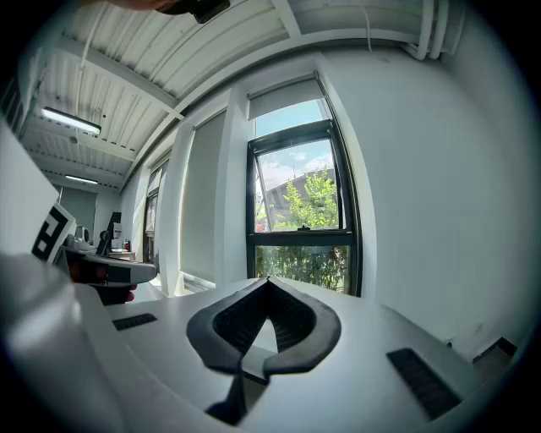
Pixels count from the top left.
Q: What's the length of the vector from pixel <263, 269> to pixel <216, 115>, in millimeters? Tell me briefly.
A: Pixel <263, 269> and pixel <216, 115> sit about 1823mm from each other.
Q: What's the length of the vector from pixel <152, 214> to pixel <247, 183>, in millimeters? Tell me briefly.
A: Pixel <152, 214> and pixel <247, 183> sit about 2349mm from each other.
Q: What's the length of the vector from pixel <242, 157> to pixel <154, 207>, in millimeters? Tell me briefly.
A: Pixel <242, 157> and pixel <154, 207> sit about 2281mm from each other.
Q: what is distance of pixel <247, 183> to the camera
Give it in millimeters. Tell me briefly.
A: Along the camera's viewing axis, pixel <247, 183> is 1025mm out.
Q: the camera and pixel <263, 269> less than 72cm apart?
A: nope
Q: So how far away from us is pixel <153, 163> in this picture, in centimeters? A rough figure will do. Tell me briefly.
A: The z-distance from the camera to pixel <153, 163> is 206cm.
